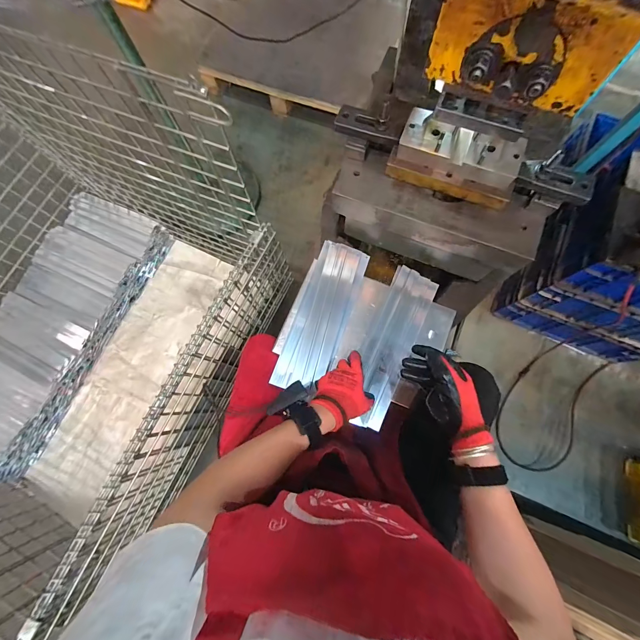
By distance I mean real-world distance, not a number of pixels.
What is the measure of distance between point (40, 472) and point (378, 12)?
1911mm

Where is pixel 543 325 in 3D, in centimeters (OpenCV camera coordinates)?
(79.6, 1.9, 107.7)

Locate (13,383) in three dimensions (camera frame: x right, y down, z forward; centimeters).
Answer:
(-108.8, 22.6, 107.5)

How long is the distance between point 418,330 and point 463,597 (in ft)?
1.486

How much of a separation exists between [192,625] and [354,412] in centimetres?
33.1

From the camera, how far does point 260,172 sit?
1.336 metres

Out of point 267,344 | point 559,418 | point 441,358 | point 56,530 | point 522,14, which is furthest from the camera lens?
point 559,418

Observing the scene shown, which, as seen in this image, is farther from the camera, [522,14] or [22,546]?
[22,546]

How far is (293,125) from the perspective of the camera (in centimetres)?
136.5

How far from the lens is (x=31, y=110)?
0.678 meters

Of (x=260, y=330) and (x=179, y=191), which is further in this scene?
(x=260, y=330)

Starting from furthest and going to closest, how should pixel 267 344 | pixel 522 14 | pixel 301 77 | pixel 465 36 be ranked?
pixel 301 77
pixel 267 344
pixel 465 36
pixel 522 14

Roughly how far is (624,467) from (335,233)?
1249 millimetres

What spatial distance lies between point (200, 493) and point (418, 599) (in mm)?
242

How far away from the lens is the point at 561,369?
3.633 ft

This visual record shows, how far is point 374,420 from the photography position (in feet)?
1.915

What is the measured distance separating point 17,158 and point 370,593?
1.261m

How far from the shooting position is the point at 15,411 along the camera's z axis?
43.34 inches

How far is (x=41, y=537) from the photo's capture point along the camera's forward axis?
31.09 inches

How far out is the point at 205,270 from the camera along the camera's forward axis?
3.611ft

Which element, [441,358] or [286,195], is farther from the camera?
[286,195]

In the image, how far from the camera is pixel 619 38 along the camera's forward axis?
0.259 m

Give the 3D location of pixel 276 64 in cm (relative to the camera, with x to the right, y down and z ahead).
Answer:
(-18.2, -106.2, 126.0)
